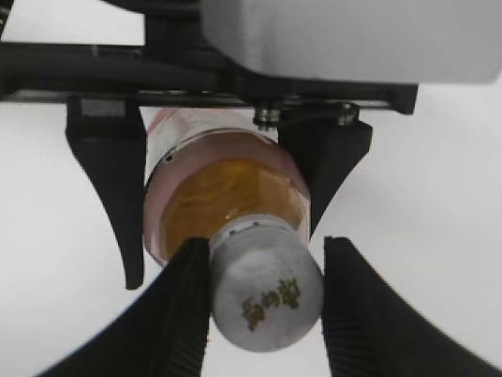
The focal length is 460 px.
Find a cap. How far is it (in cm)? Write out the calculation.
Position in the image: (267, 278)
Edges: (266, 215), (266, 351)
Size in the image = 351 - 215 = 136 px
True size ≈ 3.3 cm
Distance from the camera = focal length × true size / size in the image = 460 × 3.3 / 136 = 11.2 cm
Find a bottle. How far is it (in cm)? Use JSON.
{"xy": [224, 186], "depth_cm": 14.3}
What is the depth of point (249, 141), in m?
0.156
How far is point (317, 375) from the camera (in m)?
0.376
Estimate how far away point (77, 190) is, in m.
0.305
